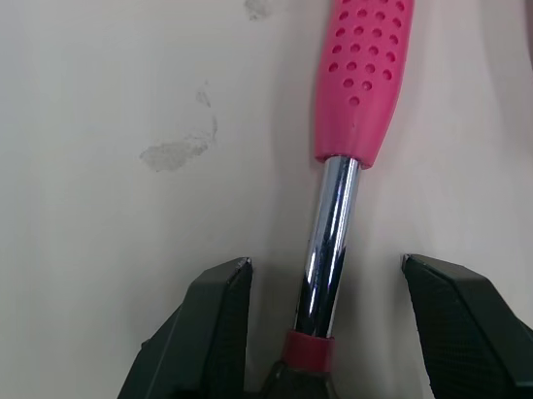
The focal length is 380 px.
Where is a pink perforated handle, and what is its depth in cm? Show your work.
Pixel: (367, 42)
Edge pixels: (318, 72), (400, 85)
Size in the image = sqrt((400 - 318)^2 + (85 - 72)^2) = 83 px
Actual size ≈ 2.1 cm
Distance = focal length * actual size / size in the image = 380 * 2.1 / 83 = 9.6 cm
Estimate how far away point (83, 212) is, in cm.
10.1
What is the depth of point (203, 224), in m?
0.101
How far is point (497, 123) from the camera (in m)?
0.105
